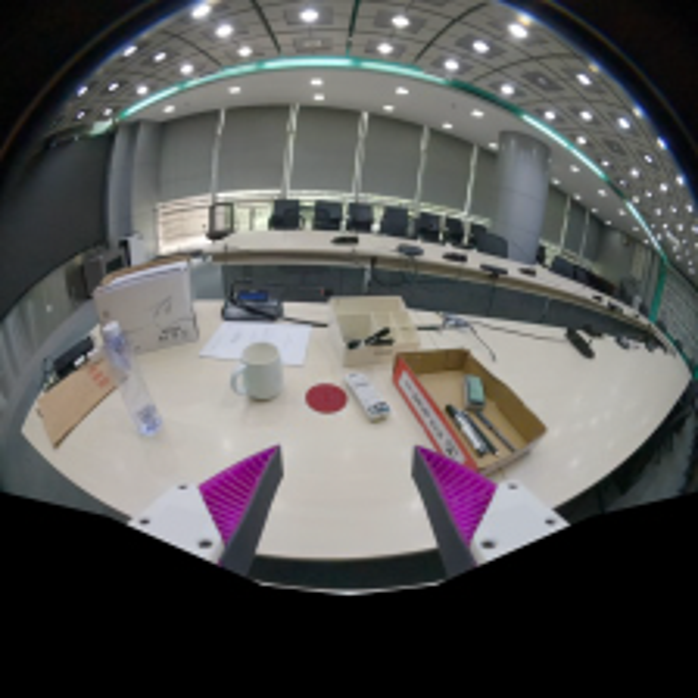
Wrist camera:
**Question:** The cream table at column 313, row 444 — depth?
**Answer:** 0.47 m

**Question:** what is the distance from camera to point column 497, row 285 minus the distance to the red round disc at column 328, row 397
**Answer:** 1.45 m

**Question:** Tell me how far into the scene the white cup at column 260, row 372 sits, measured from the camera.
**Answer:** 0.51 m

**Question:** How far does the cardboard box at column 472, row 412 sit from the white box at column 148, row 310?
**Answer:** 0.86 m

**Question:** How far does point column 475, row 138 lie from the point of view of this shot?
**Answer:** 3.95 m

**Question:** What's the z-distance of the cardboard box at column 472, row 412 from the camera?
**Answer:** 0.57 m

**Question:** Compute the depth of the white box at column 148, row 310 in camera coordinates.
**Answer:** 0.58 m

